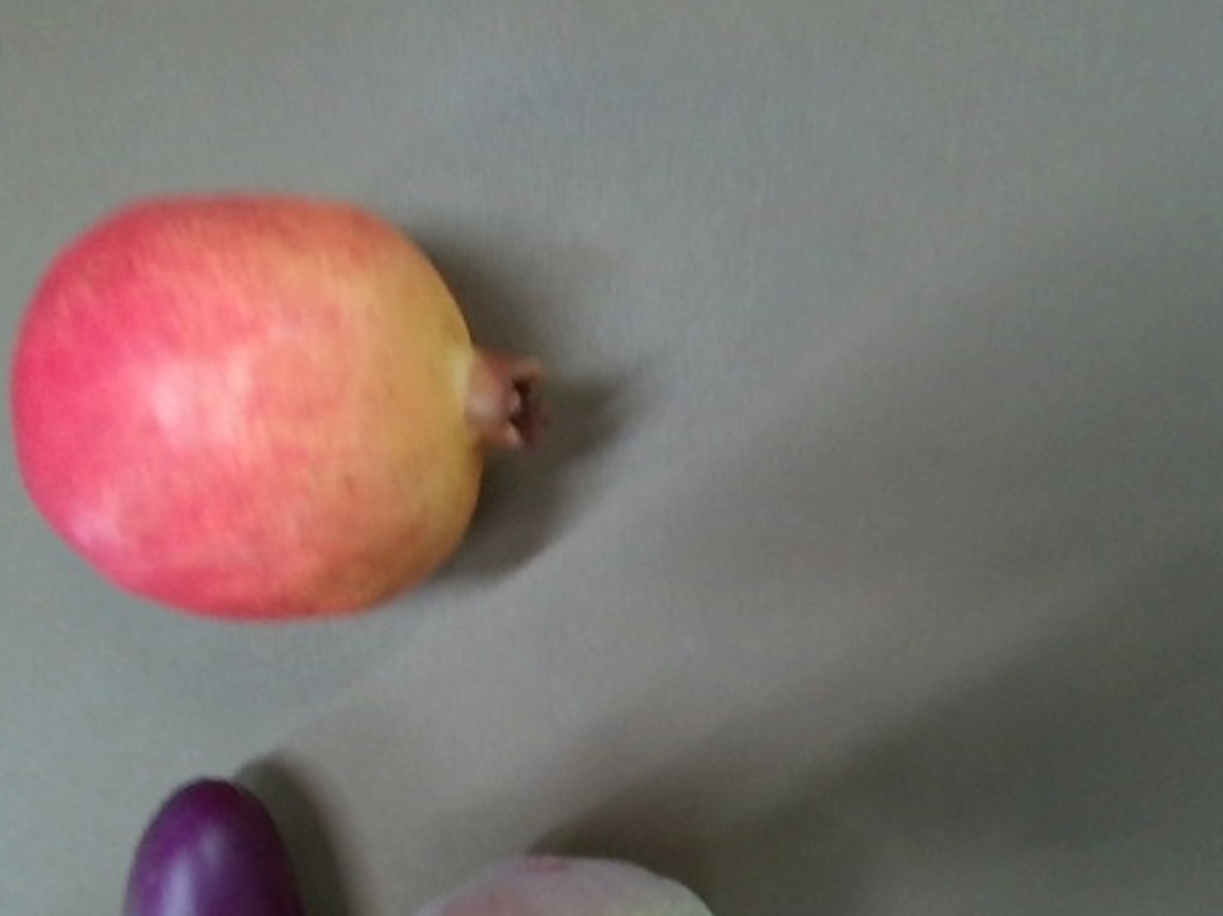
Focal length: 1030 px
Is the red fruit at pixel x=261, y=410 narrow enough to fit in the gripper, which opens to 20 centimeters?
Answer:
Yes.
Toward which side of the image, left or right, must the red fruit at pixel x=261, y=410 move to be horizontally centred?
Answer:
right
